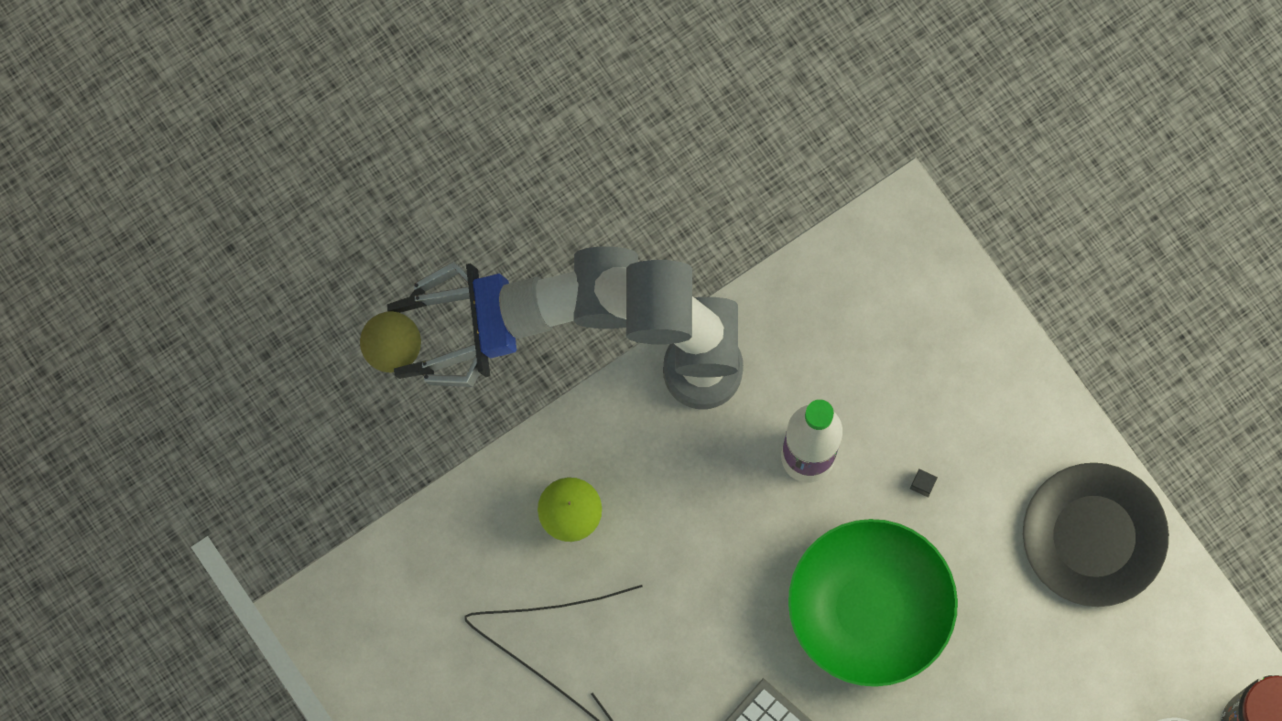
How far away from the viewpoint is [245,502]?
481.9 centimetres

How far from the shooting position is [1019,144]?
494.3cm

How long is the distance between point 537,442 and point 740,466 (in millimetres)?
229

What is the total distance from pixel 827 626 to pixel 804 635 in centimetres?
3.9

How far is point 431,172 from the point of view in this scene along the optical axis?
492.6cm

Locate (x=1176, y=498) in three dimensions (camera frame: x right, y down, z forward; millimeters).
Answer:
(729, 188, 4831)

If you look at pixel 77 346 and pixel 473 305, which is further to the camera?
pixel 77 346

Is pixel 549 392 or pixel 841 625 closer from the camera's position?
pixel 841 625

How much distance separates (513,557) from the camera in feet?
12.939

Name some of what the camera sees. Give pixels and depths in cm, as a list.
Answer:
- ball (390, 341): 382.4 cm
- bowl (873, 602): 393.2 cm

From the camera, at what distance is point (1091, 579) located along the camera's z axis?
3938mm

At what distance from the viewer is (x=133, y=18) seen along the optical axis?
16.316ft

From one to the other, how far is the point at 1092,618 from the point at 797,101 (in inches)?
48.88

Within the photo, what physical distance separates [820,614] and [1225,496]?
1091 mm

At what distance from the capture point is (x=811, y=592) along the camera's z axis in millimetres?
3923

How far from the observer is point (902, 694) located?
12.839 feet

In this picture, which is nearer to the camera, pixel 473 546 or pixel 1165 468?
pixel 473 546

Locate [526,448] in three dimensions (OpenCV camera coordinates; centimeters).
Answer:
(-12.9, 9.9, 397.2)
